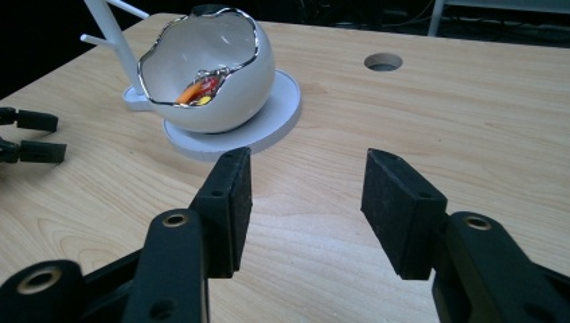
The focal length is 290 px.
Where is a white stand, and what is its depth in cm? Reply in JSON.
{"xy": [135, 100], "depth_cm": 38.9}
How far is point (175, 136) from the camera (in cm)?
32.8
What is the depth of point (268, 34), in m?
0.503
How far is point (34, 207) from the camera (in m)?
0.302
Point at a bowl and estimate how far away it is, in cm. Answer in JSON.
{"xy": [206, 65], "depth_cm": 35.8}
